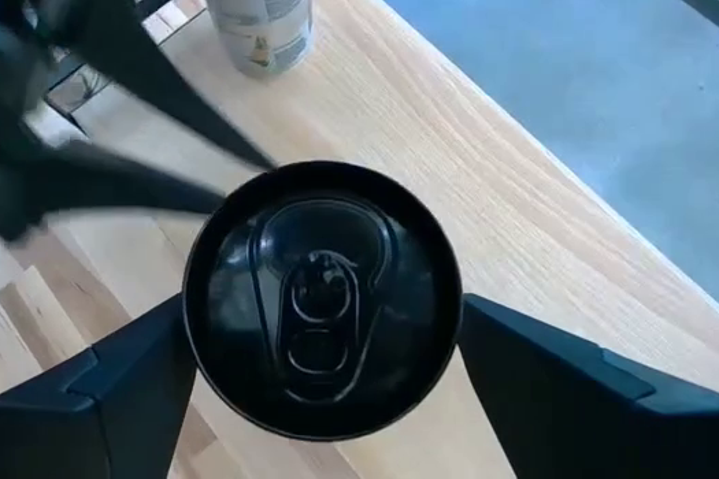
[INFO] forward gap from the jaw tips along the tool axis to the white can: 0.156 m.
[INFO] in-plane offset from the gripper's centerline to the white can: Left 0.029 m, up 0.078 m.
